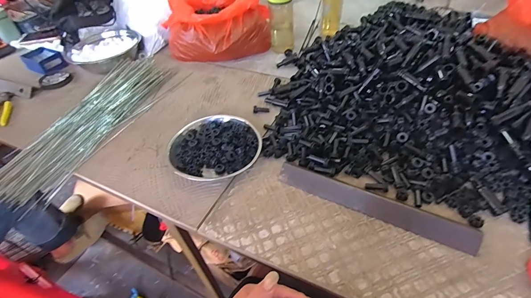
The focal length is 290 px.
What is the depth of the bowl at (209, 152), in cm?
60.0
